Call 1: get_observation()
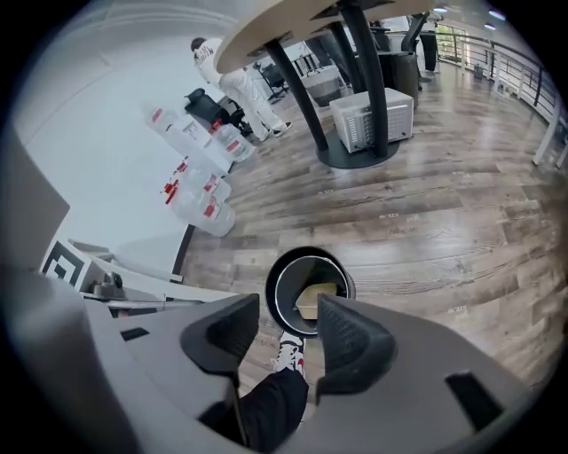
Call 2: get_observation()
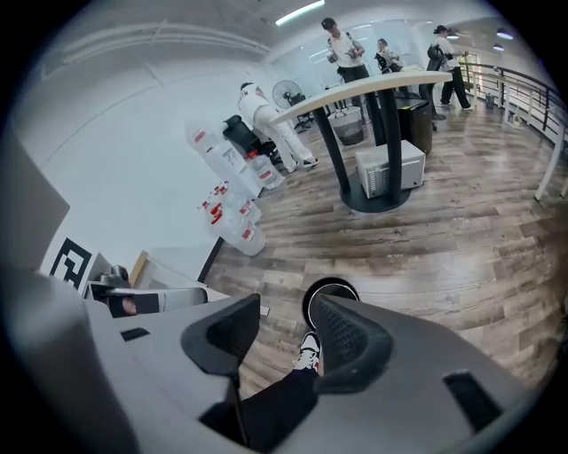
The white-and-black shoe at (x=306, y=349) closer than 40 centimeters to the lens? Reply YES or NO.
NO
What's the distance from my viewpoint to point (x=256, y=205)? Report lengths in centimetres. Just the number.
190.1
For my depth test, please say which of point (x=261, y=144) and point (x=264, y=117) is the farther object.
point (x=261, y=144)
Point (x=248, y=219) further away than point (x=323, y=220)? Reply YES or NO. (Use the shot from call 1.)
YES
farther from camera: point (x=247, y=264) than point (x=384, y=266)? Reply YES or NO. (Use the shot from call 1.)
YES
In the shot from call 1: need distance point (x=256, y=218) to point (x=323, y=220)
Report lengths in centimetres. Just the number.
48.2
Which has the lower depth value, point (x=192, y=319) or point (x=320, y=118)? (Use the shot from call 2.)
point (x=192, y=319)
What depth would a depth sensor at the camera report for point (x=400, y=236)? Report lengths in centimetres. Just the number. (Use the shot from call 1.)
46.6
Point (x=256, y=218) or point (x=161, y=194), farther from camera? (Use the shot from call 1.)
point (x=161, y=194)
